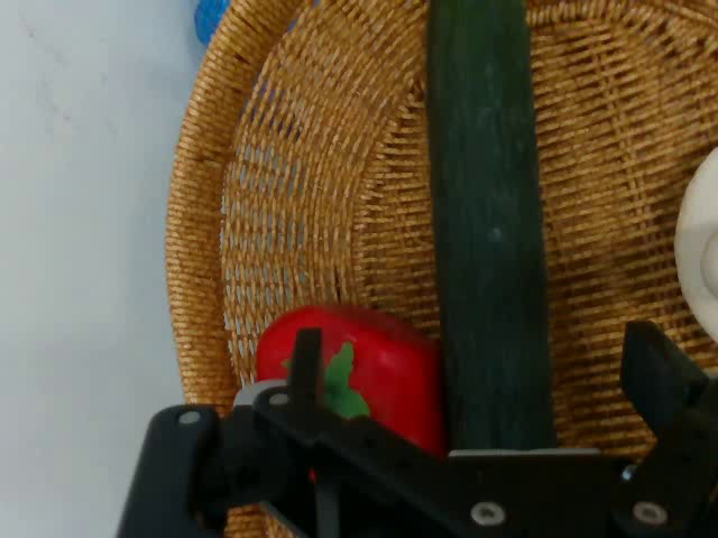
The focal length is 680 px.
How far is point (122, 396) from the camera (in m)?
0.38
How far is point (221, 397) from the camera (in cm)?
25.6
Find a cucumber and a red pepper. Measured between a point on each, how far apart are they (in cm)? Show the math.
Cucumber: pixel (488, 224), depth ≈ 22.4 cm
Red pepper: pixel (383, 370), depth ≈ 22.8 cm
Gap across the image ≈ 6.0 cm
Depth gap = 22.8 − 22.4 = 0.4 cm
Total distance = √(gap across the image² + depth gap²) = √(6.0² + 0.4²) = 6.0 cm
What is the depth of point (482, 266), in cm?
22.3
